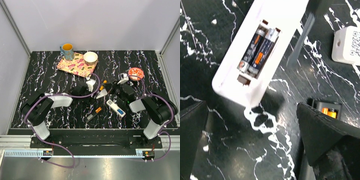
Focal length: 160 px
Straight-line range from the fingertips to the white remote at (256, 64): 0.039 metres.
